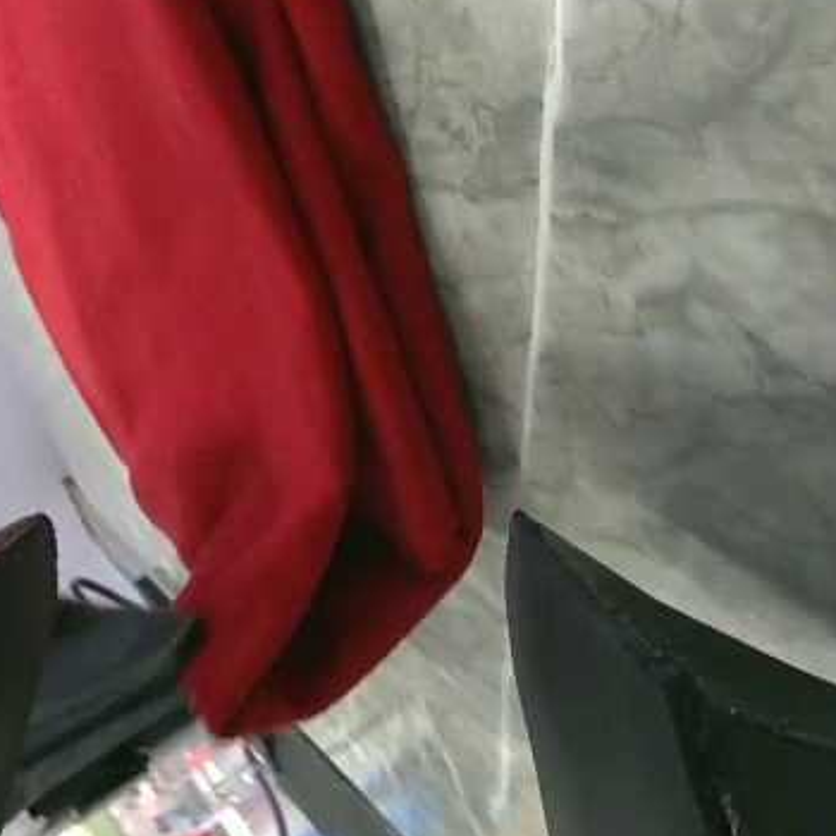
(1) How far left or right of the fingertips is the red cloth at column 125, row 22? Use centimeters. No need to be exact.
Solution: left: 3 cm
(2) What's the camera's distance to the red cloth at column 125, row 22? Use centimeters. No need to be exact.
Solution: 16 cm
